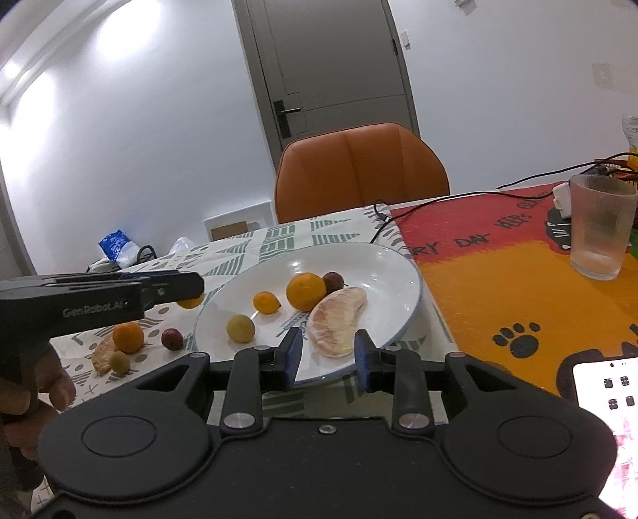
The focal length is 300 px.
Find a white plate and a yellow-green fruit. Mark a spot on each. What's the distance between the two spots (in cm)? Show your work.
White plate: pixel (390, 282), depth ≈ 26.9 cm
Yellow-green fruit: pixel (240, 328), depth ≈ 25.2 cm
Gap across the image ≈ 14.1 cm
Depth gap = 26.9 - 25.2 = 1.7 cm
Total distance = √(gap across the image² + depth gap²) = √(14.1² + 1.7²) = 14.2 cm
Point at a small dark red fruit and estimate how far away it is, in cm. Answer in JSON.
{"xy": [171, 337], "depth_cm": 27.7}
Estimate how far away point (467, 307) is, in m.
0.253
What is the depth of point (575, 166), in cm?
50.3
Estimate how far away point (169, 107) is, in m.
1.454
